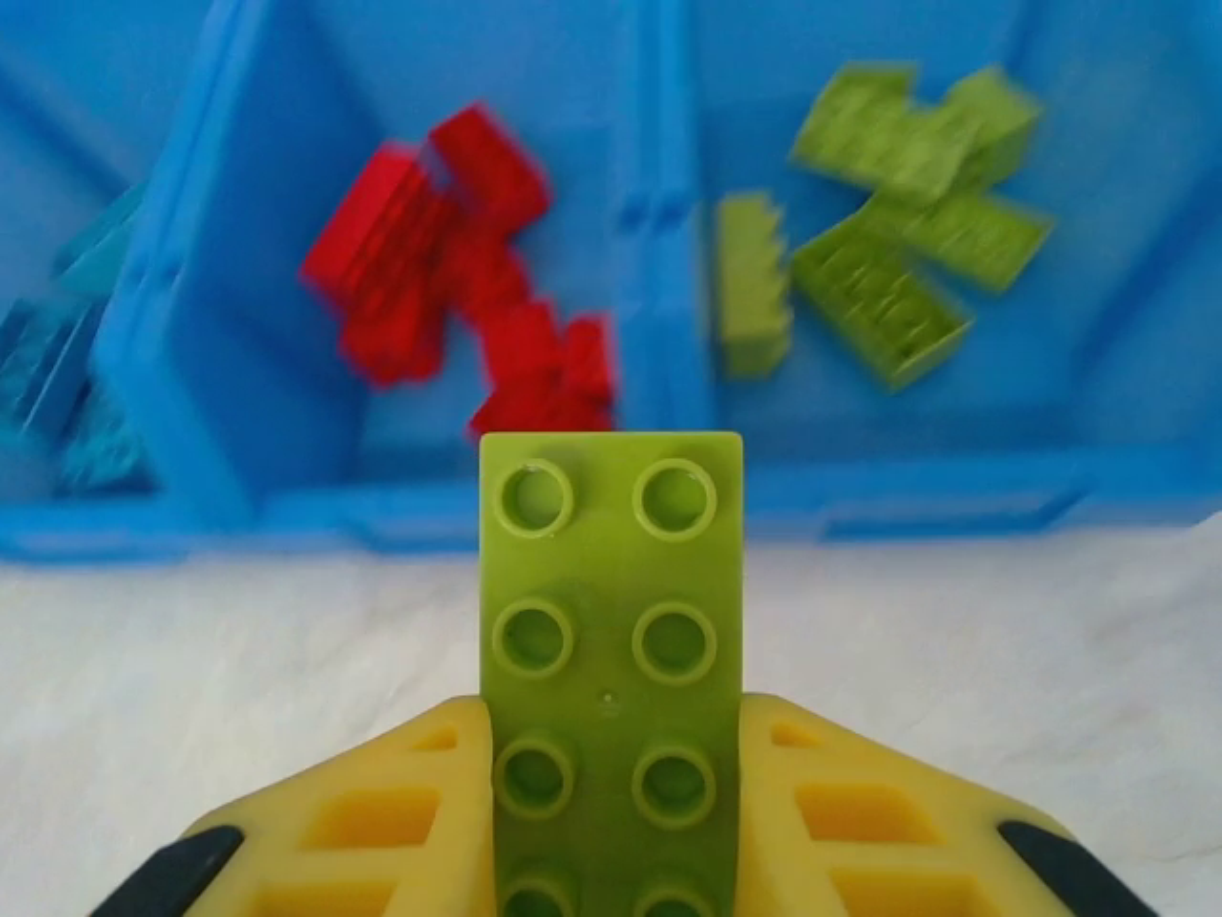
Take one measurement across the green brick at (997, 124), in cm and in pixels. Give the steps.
Physical size ~ 4.2 cm
Edge pixels: (986, 67), (1007, 176)
Apparent size = sqrt((1007 - 986)**2 + (176 - 67)**2) = 111 px
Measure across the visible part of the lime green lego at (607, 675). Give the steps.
Physical size ~ 2.9 cm
Edge pixels: (482, 675), (739, 675)
Apparent size = 739 - 482 = 257 px
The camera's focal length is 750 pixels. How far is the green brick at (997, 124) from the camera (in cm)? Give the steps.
Depth = focal length * physical size / apparent size = 750 * 4.2 / 111 = 28.4 cm
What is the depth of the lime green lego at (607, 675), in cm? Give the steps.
Depth = focal length * physical size / apparent size = 750 * 2.9 / 257 = 8.5 cm
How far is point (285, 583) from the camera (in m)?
0.302
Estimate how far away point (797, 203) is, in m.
0.324
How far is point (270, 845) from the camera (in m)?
0.061
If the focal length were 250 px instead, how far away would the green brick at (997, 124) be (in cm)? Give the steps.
Depth = focal length * physical size / apparent size = 250 * 4.2 / 111 = 9.5 cm
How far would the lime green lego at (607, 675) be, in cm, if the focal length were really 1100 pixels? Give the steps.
Depth = focal length * physical size / apparent size = 1100 * 2.9 / 257 = 12.4 cm
